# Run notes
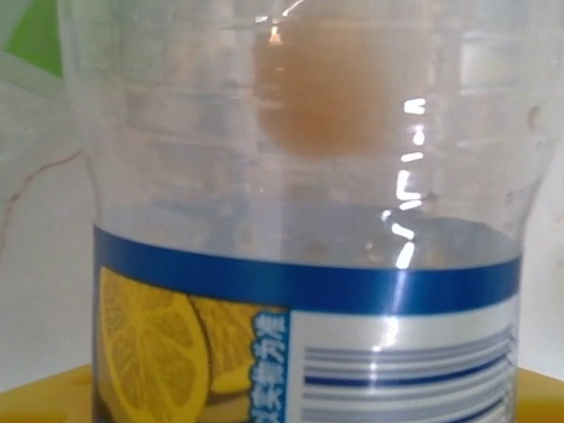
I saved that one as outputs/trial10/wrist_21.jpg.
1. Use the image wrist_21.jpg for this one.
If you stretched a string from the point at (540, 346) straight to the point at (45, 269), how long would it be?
0.137 m
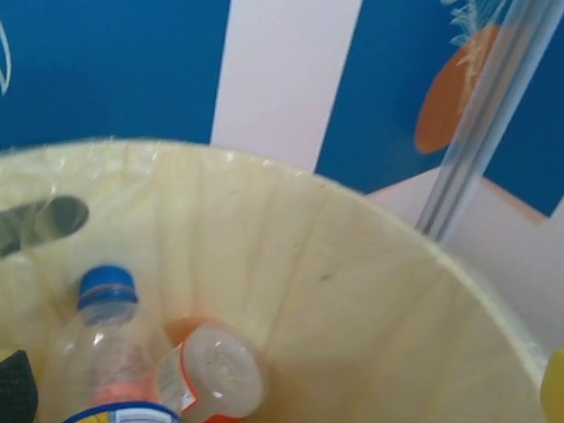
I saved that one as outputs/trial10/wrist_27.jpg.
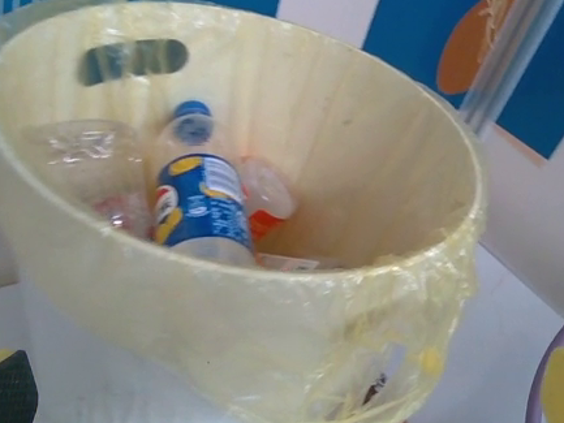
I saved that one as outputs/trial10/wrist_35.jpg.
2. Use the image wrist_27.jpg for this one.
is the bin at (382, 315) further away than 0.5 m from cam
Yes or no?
No
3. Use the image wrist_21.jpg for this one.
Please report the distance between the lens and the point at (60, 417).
0.070 m
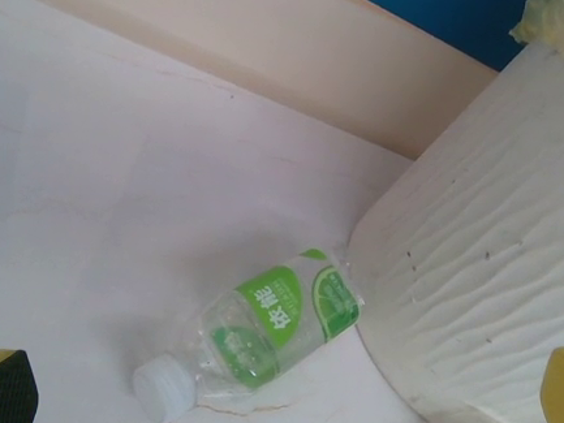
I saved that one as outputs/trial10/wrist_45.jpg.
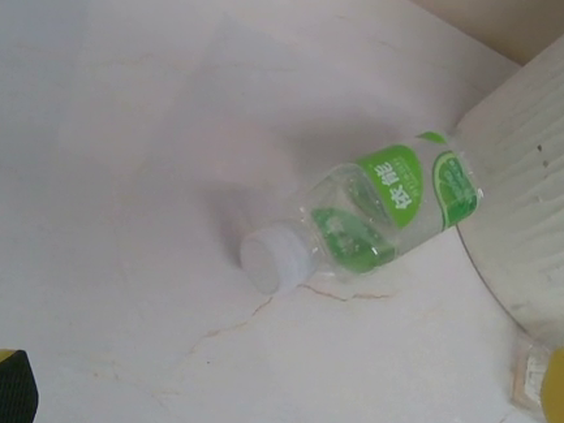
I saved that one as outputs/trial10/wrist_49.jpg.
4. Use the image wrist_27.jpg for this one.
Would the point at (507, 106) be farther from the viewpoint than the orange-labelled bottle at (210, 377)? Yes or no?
Yes
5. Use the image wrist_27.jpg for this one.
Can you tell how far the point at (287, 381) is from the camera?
0.327 m
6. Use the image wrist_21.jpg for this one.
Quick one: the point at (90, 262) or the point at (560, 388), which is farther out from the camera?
The point at (90, 262)
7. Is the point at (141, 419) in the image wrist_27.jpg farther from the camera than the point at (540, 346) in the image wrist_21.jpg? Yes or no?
Yes
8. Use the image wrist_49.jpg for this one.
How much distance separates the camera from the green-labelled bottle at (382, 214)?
0.253 m
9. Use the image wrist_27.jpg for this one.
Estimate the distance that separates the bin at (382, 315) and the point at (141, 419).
0.127 m
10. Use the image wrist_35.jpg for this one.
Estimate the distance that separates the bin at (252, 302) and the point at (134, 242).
0.047 m
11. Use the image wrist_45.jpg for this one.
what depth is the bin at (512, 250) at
0.283 m
